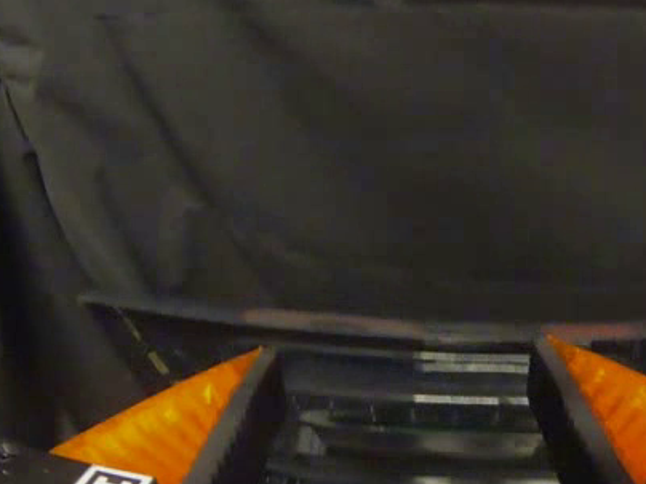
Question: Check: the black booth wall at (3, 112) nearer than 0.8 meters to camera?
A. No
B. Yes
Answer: B.

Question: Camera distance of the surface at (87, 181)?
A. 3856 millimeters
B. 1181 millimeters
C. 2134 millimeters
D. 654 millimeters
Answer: D.

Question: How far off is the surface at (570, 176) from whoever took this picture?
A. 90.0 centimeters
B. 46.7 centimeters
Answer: B.

